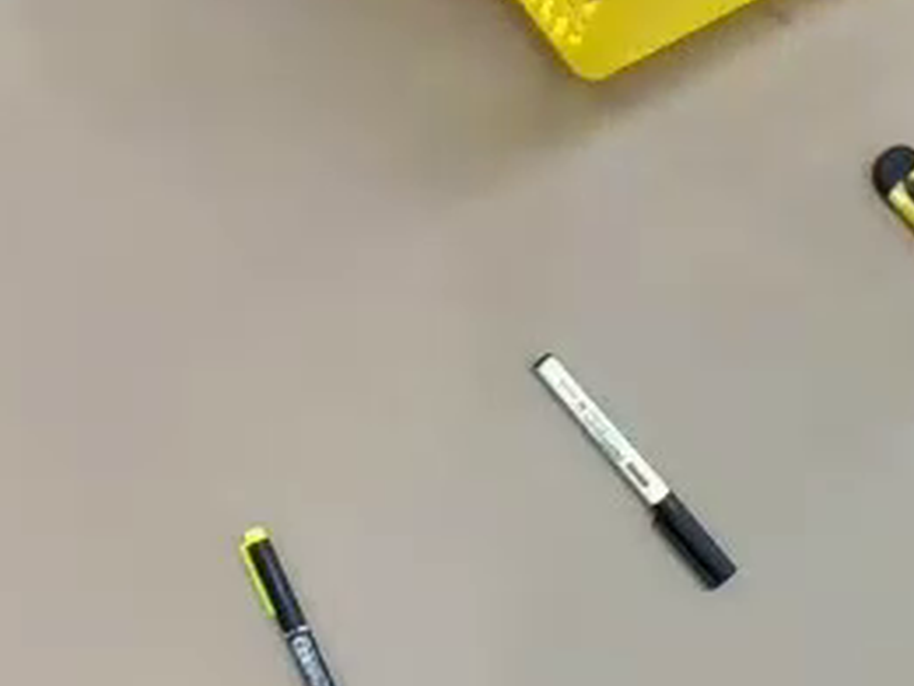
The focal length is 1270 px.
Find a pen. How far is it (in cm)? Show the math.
Position in the image: (670, 512)
Edges: (536, 362), (724, 579)
Size in pixels = √((724 − 536)² + (579 − 362)²) = 287 px
Physical size ≈ 13.6 cm
Distance = focal length × physical size / size in pixels = 1270 × 13.6 / 287 = 60.2 cm
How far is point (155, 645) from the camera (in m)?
0.512
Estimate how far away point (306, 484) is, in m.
0.554
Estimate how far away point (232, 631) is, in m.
0.523
